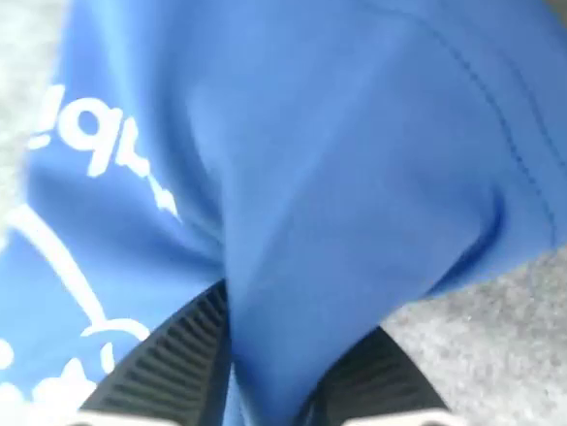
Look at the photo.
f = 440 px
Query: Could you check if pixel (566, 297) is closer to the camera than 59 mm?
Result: no
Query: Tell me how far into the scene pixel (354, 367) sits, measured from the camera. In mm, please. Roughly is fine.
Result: 93 mm
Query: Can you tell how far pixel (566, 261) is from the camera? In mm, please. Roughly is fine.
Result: 121 mm
